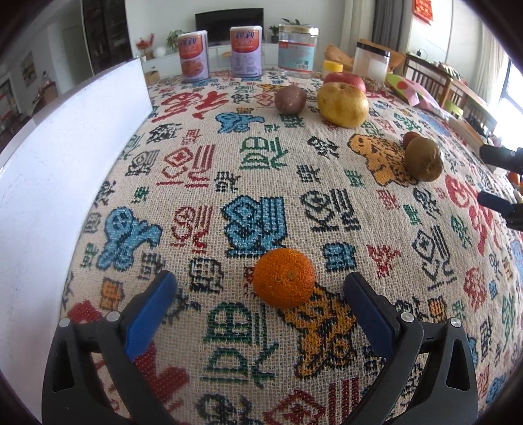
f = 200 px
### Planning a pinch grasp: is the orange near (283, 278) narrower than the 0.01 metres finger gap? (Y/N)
N

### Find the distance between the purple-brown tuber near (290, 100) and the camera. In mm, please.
199 millimetres

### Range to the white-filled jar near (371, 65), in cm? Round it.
31 centimetres

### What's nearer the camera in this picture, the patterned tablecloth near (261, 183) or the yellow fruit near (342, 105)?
the patterned tablecloth

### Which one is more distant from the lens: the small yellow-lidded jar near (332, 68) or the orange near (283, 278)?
the small yellow-lidded jar

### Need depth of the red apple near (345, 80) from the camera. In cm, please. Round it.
22 centimetres

